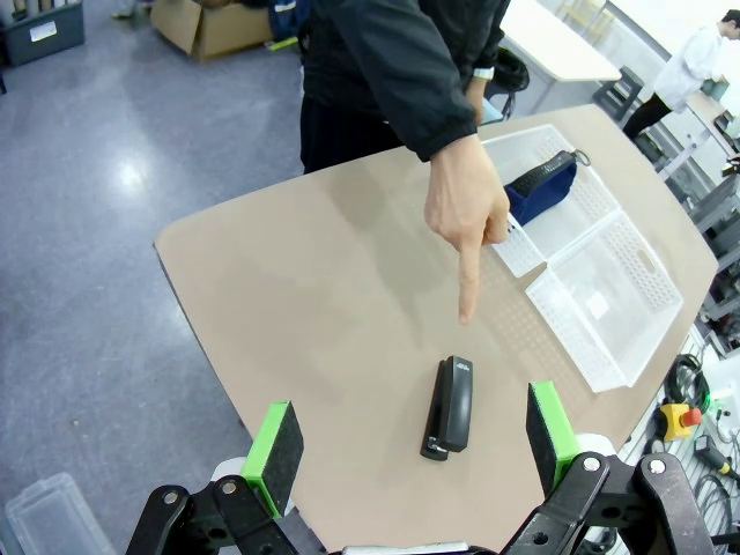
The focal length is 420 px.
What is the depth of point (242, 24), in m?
1.849
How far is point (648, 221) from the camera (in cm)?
83.1
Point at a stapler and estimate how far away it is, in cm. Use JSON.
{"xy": [450, 405], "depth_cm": 43.5}
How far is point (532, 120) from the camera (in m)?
0.846
